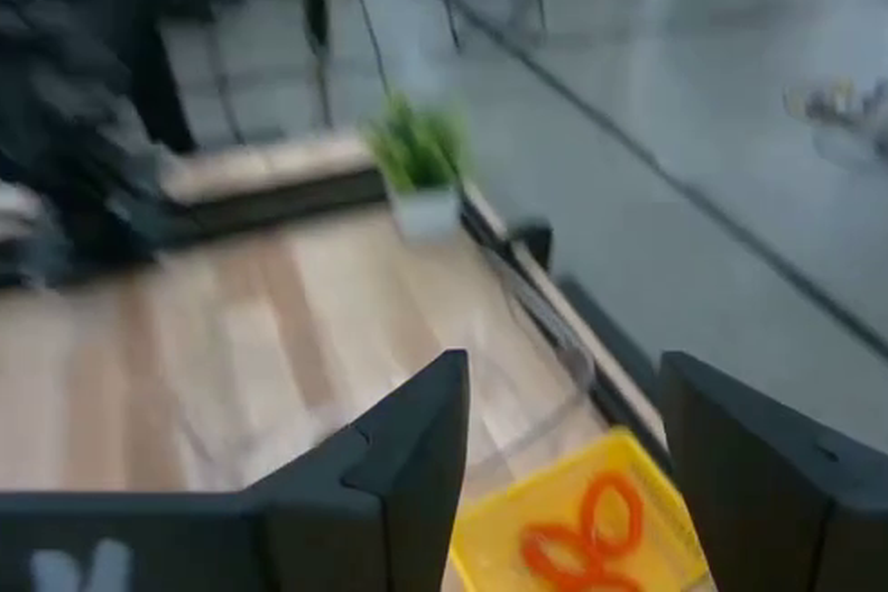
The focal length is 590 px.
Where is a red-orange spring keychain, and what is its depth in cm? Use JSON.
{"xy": [598, 549], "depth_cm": 40.8}
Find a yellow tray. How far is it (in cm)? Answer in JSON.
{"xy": [540, 499], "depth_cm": 42.0}
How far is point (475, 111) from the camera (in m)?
2.819
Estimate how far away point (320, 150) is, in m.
0.774
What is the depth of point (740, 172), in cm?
257.0
